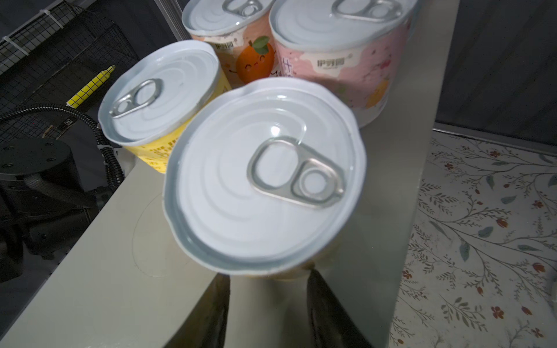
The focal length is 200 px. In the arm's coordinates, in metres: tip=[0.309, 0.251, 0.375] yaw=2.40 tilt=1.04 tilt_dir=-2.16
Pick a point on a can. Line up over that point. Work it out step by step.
Can: pixel (151, 103)
Going straight down, the gripper lands at: (266, 281)
Error right in the picture ≈ -0.054 m
Error up in the picture ≈ 0.081 m
Picture right, in the arm's axes = (cos(yaw), sin(yaw)) = (cos(2.40), sin(2.40)) = (-0.737, 0.675)
Picture up, in the arm's axes = (-sin(yaw), cos(yaw)) = (-0.675, -0.737)
Move = error right × picture right + error up × picture up = -0.054 × (-0.737, 0.675) + 0.081 × (-0.675, -0.737) = (-0.015, -0.096) m
New position = tip + move = (0.309, 0.251) + (-0.015, -0.096) = (0.294, 0.155) m
Length of the move = √((-0.015)² + (-0.096)²) = 0.097 m
Lined up before the move (within 0.02 m)? 0.097 ≥ 0.02, so no
